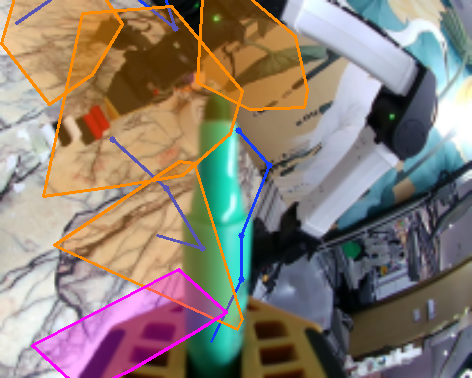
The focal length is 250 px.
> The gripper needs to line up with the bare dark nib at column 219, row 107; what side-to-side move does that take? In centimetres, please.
Right 0.6 cm.
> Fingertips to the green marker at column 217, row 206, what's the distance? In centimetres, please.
6.1 cm.
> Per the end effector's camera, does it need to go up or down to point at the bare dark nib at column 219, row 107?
Up.
